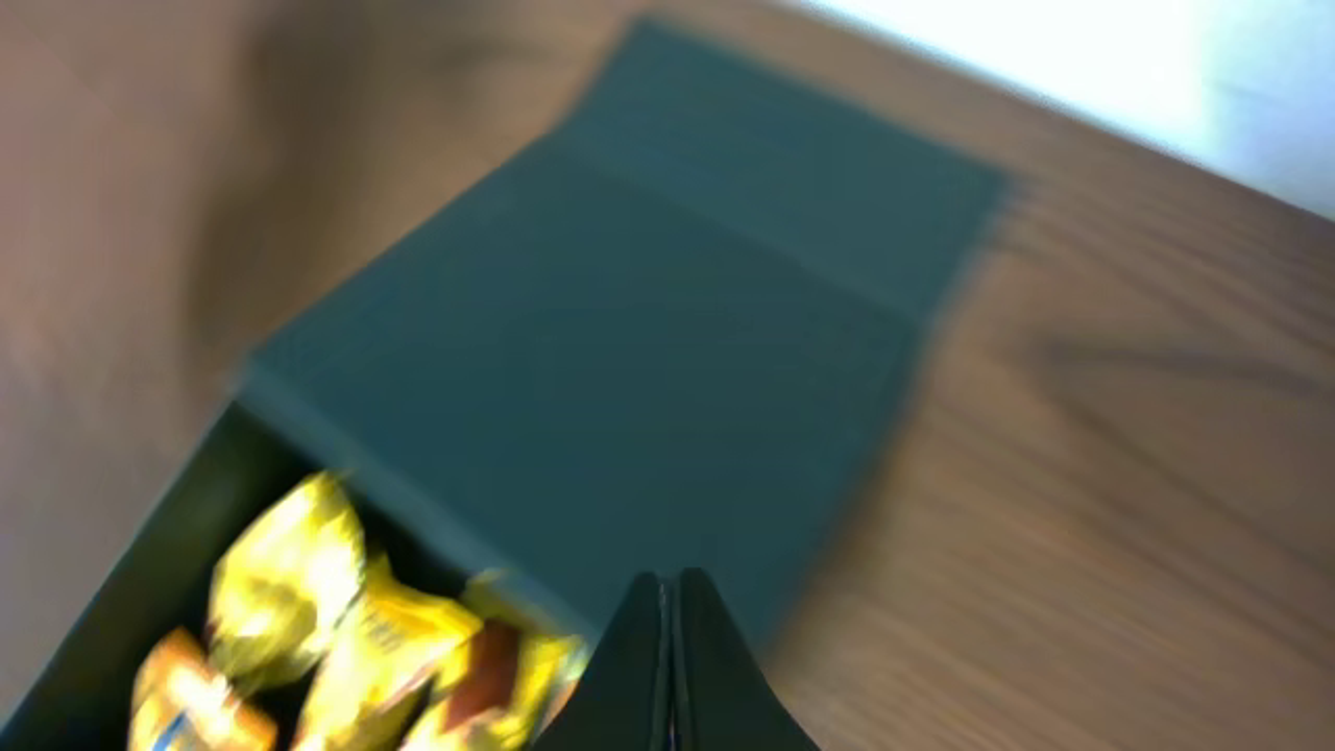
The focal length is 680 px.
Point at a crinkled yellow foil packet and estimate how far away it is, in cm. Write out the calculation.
Position in the image: (284, 591)
Edge pixels: (217, 667), (354, 516)
Apparent span = sqrt((354 - 217)^2 + (667 - 516)^2) = 204 px
Physical span ≈ 8.0 cm
Depth = focal length * physical span / apparent span = 680 * 8.0 / 204 = 26.7 cm
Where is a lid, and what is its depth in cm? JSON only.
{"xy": [599, 376], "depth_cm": 24.8}
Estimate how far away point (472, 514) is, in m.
0.213
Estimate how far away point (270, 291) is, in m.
0.334
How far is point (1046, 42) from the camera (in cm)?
29.3
